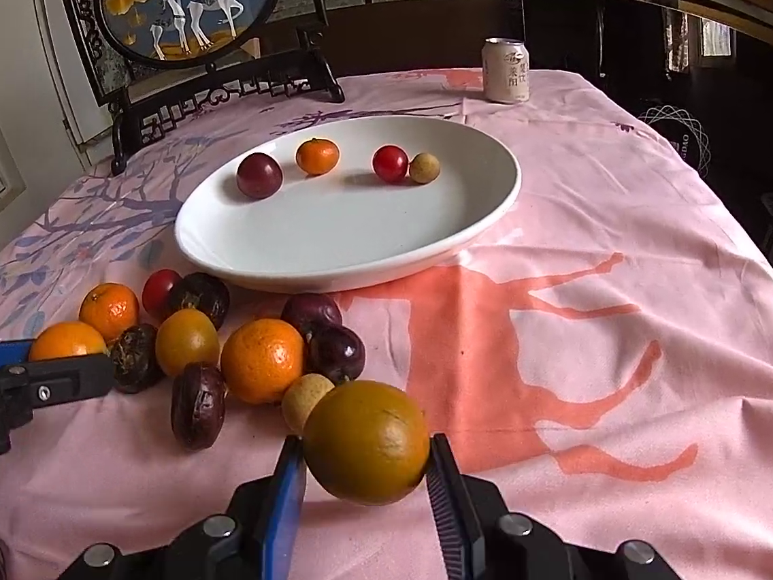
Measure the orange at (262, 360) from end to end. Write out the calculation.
Physical size ≈ 3.8 cm
Endpoints: (262, 318), (262, 403)
Size in pixels = 403 - 318 = 85 px
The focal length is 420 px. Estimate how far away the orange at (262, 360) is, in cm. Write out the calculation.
Depth = focal length × physical size / size in pixels = 420 × 3.8 / 85 = 18.8 cm
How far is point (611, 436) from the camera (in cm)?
14.1
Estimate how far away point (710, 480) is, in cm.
12.3
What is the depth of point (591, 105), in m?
0.442
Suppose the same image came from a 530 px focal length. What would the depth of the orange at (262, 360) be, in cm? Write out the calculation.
Depth = focal length × physical size / size in pixels = 530 × 3.8 / 85 = 23.7 cm
